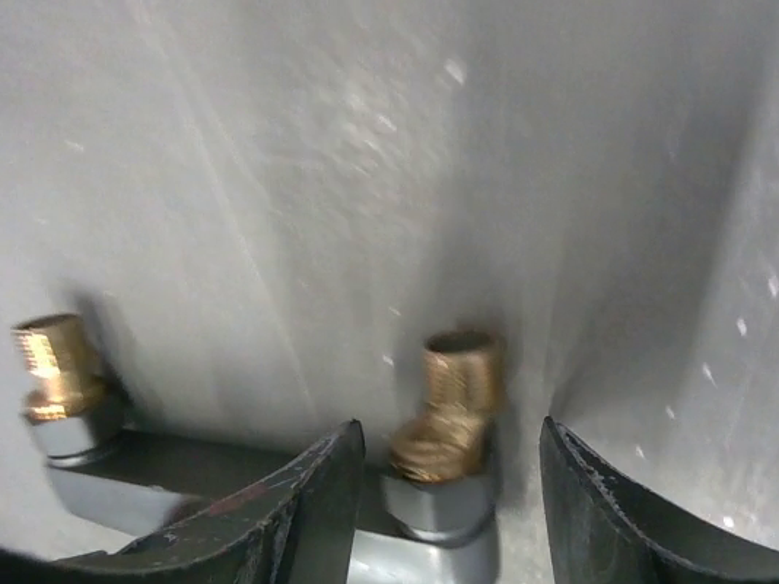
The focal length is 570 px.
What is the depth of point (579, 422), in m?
0.150
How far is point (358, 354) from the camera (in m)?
0.165
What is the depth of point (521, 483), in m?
0.170
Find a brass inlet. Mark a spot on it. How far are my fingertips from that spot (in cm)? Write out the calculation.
Where the fingertips would meet: at (452, 433), depth ≈ 14.9 cm
Brass inlet: at (60, 356), depth ≈ 18.7 cm
Forward = object depth - fingertip depth = 18.7 - 14.9 = 3.8 cm
Right of the fingertips ≈ -13.1 cm
Down from the fingertips ≈ -2.0 cm
Total distance = √(forward² + right² + down²) = √(3.8² + (-13.1)² + (-2.0)²) = 13.8 cm
